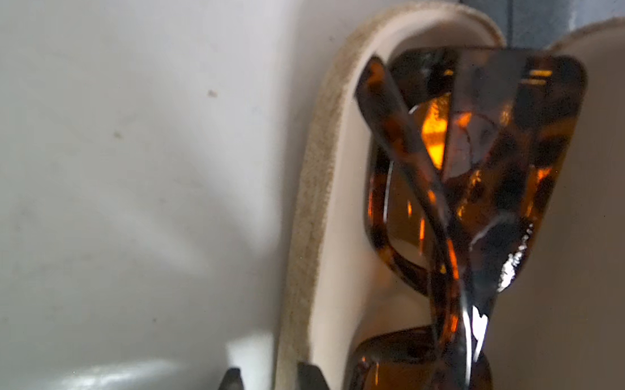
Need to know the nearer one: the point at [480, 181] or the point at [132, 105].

The point at [132, 105].

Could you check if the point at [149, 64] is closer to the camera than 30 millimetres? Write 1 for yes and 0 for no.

0

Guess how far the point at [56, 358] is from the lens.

67 millimetres.

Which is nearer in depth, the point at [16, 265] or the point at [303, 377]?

The point at [16, 265].

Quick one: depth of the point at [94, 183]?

62 millimetres.

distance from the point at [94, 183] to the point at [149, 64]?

22 millimetres.

